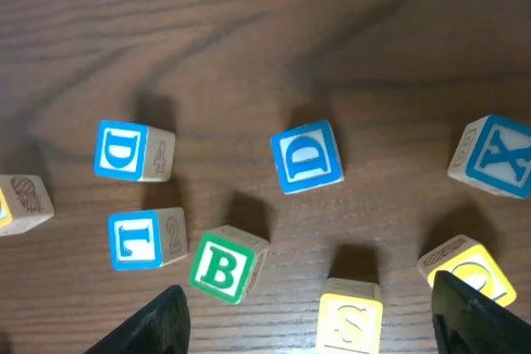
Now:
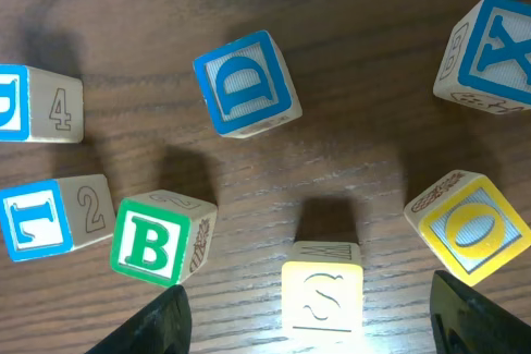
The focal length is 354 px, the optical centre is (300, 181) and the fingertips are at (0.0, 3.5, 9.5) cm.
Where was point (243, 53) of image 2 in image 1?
[308, 136]
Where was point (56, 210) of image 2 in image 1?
[153, 235]
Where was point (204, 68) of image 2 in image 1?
[278, 142]
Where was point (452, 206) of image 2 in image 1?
[455, 264]
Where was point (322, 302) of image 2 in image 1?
[349, 328]
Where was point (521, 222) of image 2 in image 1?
[507, 283]
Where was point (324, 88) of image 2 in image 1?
[363, 160]
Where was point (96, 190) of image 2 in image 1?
[177, 220]
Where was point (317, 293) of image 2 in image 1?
[346, 320]
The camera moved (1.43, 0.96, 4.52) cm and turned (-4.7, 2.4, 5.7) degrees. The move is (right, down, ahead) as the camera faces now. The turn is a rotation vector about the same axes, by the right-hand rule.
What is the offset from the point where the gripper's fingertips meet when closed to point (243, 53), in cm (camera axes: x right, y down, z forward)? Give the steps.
In image 1: (308, 136)
Lens distortion: small
With the camera's turn undone = (308, 136) rotated by (4.7, -2.4, -5.7) degrees = (287, 106)
Parallax in y = 106 - 53 = 53 px
Pixels from centre = 106 - 181 = -75 px
Depth = (focal length · move down - pixels from centre · move ahead) / parallax = (354 · 0.96 - (-75) · 4.52) / 53 = (339.84 - (-339)) / 53 = 678.84 / 53 = 12.8 cm
Right of the camera = (x - centre x) · depth / focal length = (243 - 300) · 12.8 / 354 = -2.1 cm
Down from the camera = (y - centre y) · depth / focal length = (53 - 181) · 12.8 / 354 = -4.6 cm
Offset = (right, down, depth) - fingertips = (-2.1, -4.6, 12.8) - (0.0, 3.5, 9.5) = (-2.1, -8.1, 3.3) cm
Between the fingers? no
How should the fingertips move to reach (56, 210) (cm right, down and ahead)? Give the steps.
In image 1: (153, 235)
Lens distortion: small
With the camera's turn undone = (153, 235) rotated by (4.7, -2.4, -5.7) degrees = (142, 221)
Parallax in x = 142 - 56 = 86 px
Pixels from centre = 142 - 300 = -158 px
Depth = (focal length · move right - pixels from centre · move ahead) / parallax = (354 · 1.43 - (-158) · 4.52) / 86 = (506.22 - (-714.16)) / 86 = 1220.38 / 86 = 14.2 cm
Right of the camera = (x - centre x) · depth / focal length = (56 - 300) · 14.2 / 354 = -9.8 cm
Down from the camera = (y - centre y) · depth / focal length = (210 - 181) · 14.2 / 354 = 1.2 cm
Offset = (right, down, depth) - fingertips = (-9.8, 1.2, 14.2) - (0.0, 3.5, 9.5) = (-9.8, -2.3, 4.7) cm
Between the fingers? no
